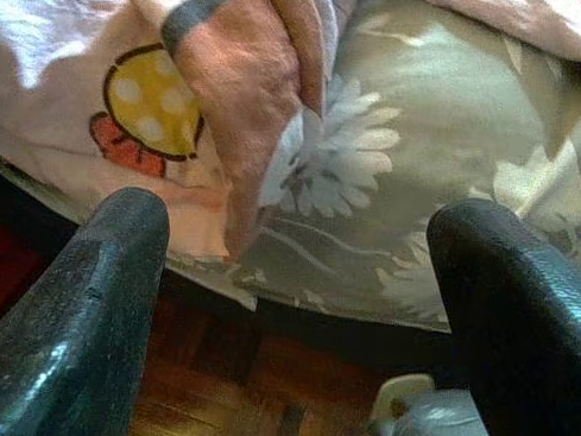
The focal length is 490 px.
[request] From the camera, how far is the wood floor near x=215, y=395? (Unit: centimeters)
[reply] It's about 60.3 centimeters away.
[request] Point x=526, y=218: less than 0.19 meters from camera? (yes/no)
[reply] no
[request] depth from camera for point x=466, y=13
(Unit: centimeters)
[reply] Around 26.1 centimeters.
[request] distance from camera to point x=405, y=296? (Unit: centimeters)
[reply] 32.4 centimeters, roughly.
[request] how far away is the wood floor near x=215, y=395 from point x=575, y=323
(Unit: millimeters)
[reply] My estimate is 591 millimeters.
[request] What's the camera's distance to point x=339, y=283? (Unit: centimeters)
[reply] The camera is 34.3 centimeters from point x=339, y=283.
